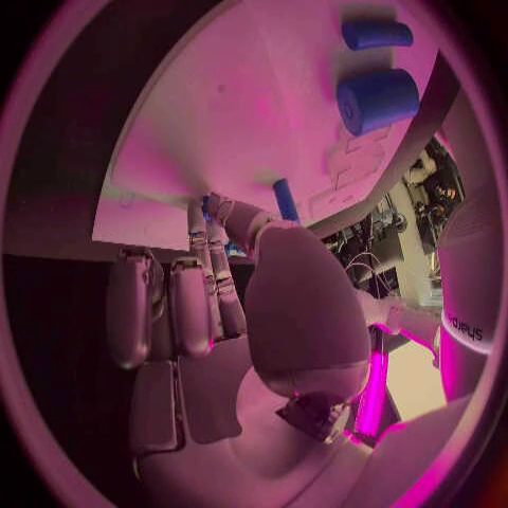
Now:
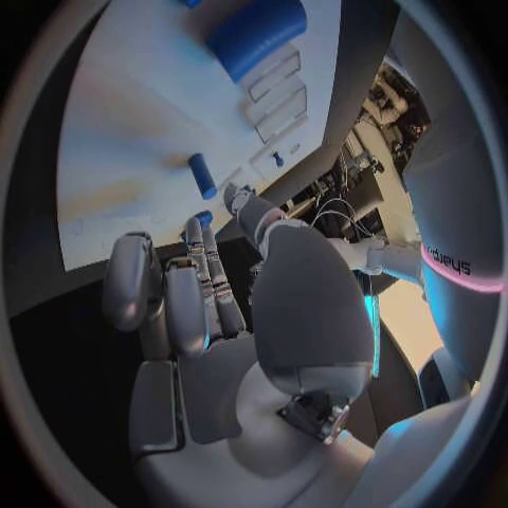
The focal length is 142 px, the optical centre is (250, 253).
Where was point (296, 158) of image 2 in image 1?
[343, 206]
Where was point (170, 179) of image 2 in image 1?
[246, 191]
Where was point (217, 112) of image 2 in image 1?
[314, 148]
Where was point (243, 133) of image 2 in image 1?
[321, 174]
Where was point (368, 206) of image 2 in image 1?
[388, 263]
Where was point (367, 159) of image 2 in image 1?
[392, 215]
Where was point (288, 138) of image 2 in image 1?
[348, 188]
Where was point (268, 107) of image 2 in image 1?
[353, 161]
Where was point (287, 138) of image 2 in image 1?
[347, 188]
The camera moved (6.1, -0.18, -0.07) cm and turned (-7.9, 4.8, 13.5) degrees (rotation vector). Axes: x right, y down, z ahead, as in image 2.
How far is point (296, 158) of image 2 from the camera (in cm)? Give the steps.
Match in image 1: (343, 206)
Lens distortion: too large to triangulate
Estimated depth ≈ 29.1 cm
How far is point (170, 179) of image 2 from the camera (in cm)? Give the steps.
Match in image 1: (246, 191)
Lens distortion: too large to triangulate
Estimated depth ≈ 14.2 cm
